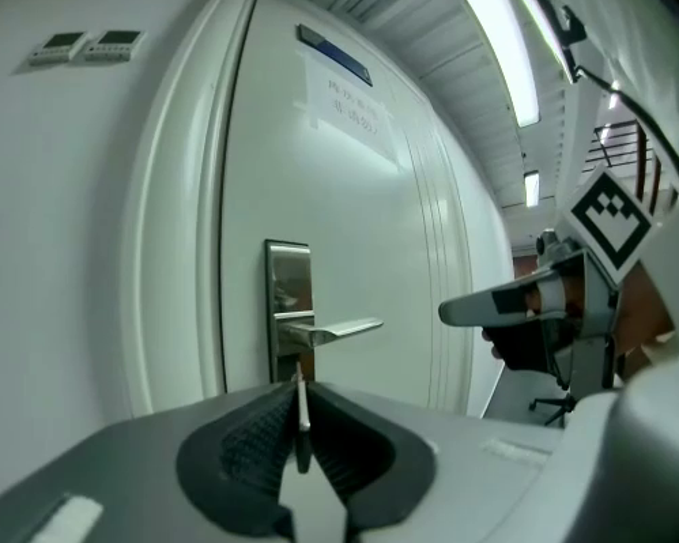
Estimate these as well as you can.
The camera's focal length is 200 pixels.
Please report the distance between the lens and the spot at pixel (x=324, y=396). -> 8 centimeters
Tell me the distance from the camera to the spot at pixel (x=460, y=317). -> 17 centimeters
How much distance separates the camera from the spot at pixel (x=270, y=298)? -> 25 centimeters
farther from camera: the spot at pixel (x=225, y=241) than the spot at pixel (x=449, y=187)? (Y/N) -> N
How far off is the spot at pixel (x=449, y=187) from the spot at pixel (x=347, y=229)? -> 77 centimeters
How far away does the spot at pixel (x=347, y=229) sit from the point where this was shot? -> 37 centimeters
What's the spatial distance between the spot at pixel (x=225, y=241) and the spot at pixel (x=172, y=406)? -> 20 centimeters
